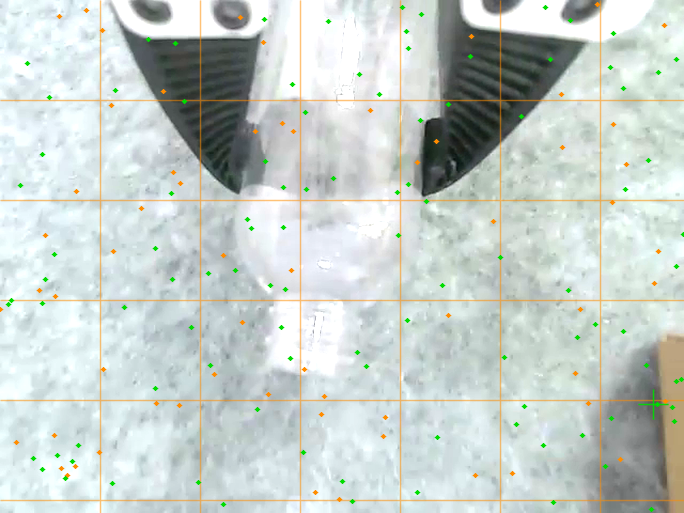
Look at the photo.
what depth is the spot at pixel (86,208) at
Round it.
~7 inches.
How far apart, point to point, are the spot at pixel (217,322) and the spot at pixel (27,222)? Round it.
~3 inches.
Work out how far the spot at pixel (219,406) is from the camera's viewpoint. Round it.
~6 inches.
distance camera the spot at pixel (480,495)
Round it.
~6 inches.
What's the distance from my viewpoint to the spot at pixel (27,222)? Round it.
~7 inches.
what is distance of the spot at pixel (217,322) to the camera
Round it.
~6 inches.
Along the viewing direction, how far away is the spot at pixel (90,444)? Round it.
~7 inches.
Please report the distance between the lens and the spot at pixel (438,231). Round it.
~6 inches.
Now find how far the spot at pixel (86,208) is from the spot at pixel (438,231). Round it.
~5 inches.
